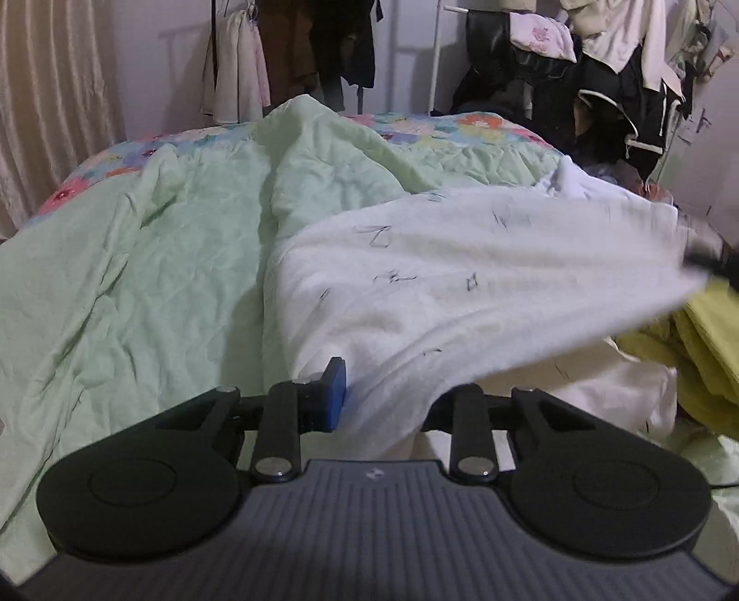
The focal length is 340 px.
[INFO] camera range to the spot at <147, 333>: 0.327m
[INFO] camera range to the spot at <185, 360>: 0.309m
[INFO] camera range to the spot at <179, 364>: 0.305m
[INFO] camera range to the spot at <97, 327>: 0.319m
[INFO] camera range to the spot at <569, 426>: 0.076m
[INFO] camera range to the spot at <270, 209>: 0.478m
